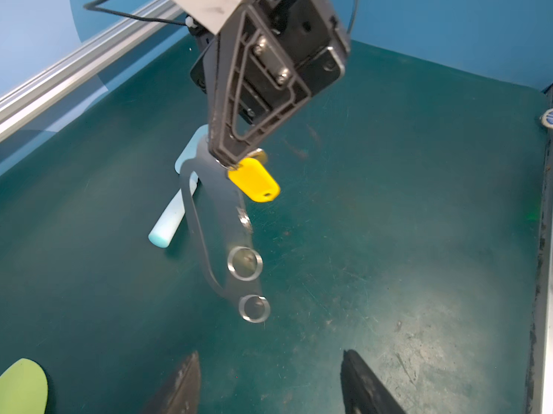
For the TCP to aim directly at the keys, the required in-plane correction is one centimetre to the left and five centimetres up.
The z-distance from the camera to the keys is thirteen centimetres.
